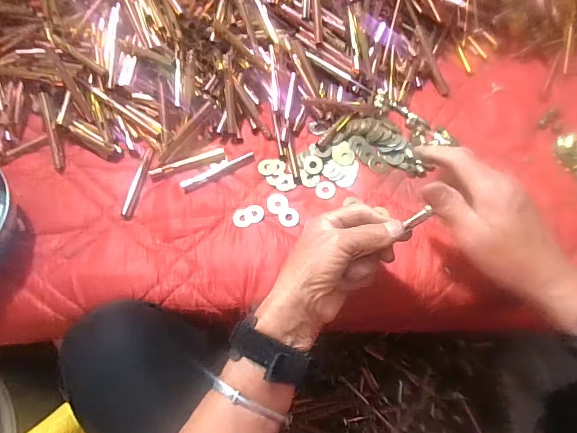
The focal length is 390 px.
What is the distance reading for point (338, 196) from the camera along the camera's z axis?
1.436 ft

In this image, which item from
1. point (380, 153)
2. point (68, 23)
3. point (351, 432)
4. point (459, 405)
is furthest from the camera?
point (459, 405)

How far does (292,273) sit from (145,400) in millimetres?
193

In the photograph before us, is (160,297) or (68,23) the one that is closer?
(160,297)

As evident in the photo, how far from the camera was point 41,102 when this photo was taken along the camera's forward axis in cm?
45.8

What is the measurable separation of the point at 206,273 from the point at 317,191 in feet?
0.494

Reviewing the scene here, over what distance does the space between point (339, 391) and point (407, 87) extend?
1.584 feet

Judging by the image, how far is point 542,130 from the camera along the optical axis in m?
0.467

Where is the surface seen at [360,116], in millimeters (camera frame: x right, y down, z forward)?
(87, -121, 475)

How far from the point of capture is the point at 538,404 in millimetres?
690

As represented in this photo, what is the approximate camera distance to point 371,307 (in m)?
0.425

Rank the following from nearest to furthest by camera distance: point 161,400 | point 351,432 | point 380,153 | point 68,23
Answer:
1. point 161,400
2. point 380,153
3. point 68,23
4. point 351,432

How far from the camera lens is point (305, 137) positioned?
47.6cm

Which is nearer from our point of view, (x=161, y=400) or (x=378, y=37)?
(x=161, y=400)

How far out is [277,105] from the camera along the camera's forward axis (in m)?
0.465

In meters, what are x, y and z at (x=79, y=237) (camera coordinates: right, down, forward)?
(-0.225, 0.023, 0.420)

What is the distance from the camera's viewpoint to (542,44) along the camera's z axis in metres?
0.506

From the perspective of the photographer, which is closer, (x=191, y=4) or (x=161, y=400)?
(x=161, y=400)

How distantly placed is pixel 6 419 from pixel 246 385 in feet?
1.499

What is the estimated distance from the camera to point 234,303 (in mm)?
392

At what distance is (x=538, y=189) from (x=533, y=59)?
19.2 cm

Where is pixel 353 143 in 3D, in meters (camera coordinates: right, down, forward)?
(0.076, -0.086, 0.461)

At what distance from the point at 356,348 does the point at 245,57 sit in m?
0.493
